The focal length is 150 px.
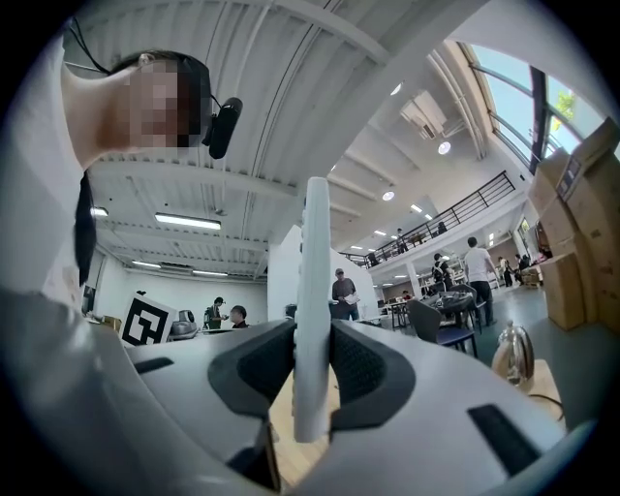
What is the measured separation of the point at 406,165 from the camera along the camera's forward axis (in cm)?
514.5

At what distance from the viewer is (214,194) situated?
1949 millimetres

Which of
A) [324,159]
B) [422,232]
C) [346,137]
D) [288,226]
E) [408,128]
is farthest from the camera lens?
[422,232]

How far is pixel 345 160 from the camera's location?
499.8cm

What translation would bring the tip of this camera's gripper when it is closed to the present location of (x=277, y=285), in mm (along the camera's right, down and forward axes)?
(-780, 773, 3004)

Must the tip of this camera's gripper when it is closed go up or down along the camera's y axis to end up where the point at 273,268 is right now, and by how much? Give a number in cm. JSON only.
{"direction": "down", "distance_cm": 41.9}

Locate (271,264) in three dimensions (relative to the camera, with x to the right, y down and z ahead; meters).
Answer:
(-0.933, 0.385, 3.196)

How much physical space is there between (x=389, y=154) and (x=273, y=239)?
17.887 feet

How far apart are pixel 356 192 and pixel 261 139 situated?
5.95m

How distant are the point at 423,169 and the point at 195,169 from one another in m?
7.58

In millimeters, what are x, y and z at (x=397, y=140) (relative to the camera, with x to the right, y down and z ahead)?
(3005, -3814, 4082)

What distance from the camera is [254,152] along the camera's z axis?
1.49 metres

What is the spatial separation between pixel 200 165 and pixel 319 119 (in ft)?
5.17

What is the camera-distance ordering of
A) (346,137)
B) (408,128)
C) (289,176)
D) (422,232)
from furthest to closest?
(422,232)
(408,128)
(289,176)
(346,137)

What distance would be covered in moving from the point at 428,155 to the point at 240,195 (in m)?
6.94

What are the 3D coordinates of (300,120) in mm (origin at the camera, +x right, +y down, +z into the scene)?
(-131, -1337, 1243)

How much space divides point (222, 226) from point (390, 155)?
20.466 feet

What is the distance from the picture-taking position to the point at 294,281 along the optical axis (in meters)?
3.46

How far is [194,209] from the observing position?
2127 millimetres

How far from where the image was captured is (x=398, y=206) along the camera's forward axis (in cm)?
614.7

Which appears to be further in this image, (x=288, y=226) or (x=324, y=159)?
(x=288, y=226)

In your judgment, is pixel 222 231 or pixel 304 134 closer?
pixel 304 134

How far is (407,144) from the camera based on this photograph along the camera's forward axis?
13.679ft

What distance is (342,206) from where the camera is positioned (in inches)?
292.03

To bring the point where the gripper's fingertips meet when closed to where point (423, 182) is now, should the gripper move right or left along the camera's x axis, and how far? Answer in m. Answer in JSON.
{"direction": "right", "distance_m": 4.689}

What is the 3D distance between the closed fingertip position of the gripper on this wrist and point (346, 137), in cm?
166.6

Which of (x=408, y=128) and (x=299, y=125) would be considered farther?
(x=408, y=128)
